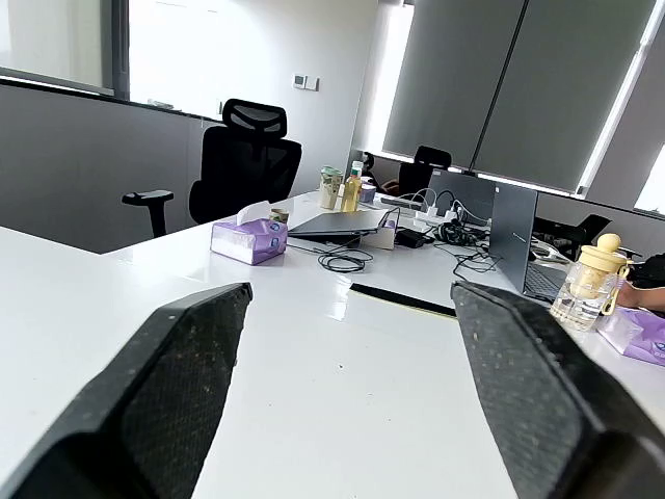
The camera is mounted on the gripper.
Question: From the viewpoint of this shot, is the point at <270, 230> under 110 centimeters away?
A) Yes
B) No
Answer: A) Yes

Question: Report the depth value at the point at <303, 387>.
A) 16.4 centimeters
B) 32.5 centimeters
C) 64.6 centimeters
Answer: B) 32.5 centimeters

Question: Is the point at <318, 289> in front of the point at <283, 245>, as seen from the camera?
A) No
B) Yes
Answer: B) Yes

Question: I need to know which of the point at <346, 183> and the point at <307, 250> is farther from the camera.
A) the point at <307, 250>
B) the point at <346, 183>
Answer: B) the point at <346, 183>

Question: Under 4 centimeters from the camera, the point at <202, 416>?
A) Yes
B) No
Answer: B) No

